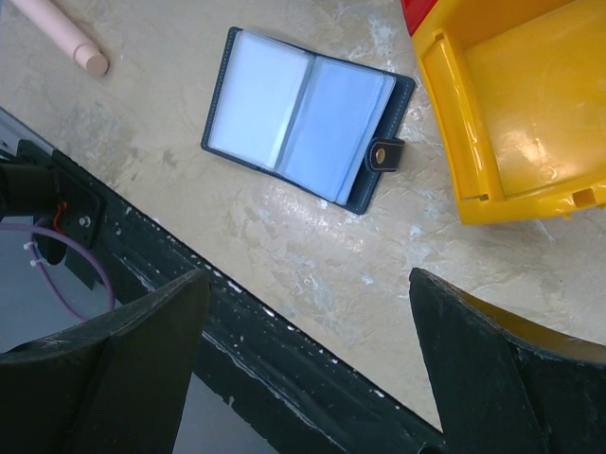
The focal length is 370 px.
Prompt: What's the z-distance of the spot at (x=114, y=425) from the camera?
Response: That's 7.9 cm.

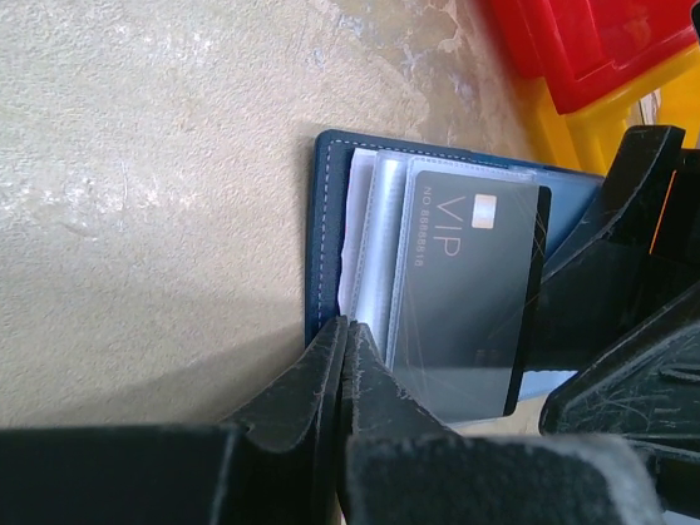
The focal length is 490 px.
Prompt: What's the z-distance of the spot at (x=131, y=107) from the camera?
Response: That's 11.0 cm.

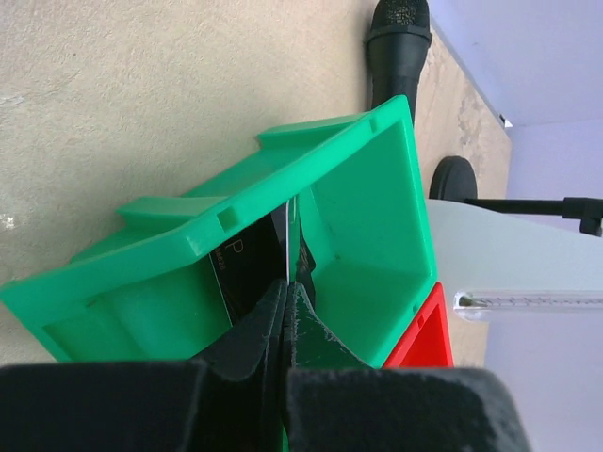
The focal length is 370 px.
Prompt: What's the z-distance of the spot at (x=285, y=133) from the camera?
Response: That's 19.4 cm.

